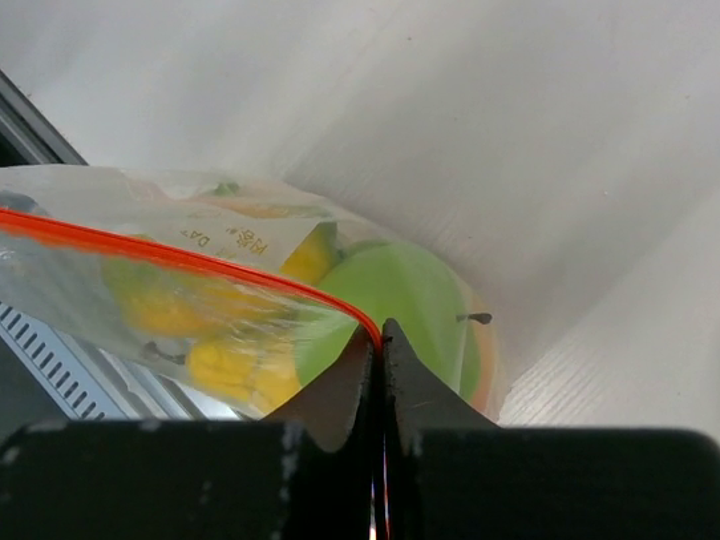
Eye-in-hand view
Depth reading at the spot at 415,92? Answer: 347mm
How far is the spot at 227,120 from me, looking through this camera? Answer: 378mm
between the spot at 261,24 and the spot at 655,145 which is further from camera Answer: the spot at 261,24
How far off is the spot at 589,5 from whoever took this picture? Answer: 322mm
